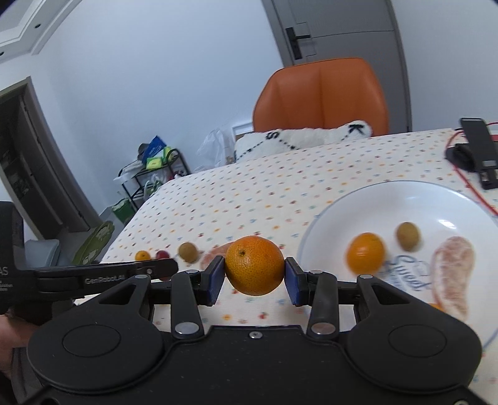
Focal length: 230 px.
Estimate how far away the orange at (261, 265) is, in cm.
12.9
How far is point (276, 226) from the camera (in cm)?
29.8
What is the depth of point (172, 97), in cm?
160.0
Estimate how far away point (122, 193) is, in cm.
201.7
